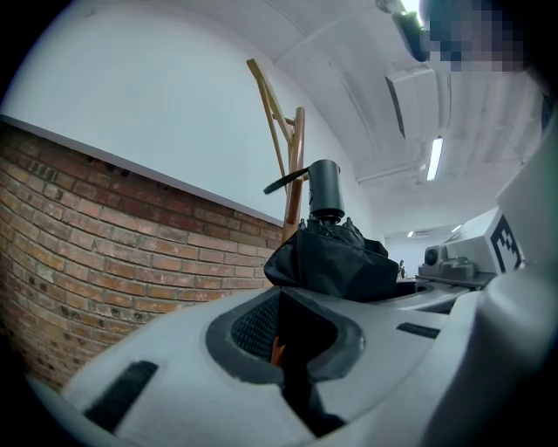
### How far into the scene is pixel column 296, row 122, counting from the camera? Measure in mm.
The camera is 344 millimetres from pixel column 296, row 122.

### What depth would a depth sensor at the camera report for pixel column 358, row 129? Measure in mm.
Maybe 1585 millimetres.

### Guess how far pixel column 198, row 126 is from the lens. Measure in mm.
Depth: 405 millimetres.

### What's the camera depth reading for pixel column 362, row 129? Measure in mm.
It's about 1565 millimetres away.

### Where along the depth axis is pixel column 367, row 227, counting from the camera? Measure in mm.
Approximately 2398 millimetres.

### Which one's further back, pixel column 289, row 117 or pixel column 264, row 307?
Looks like pixel column 289, row 117.

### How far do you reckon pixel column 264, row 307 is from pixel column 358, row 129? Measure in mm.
It's about 2450 millimetres.

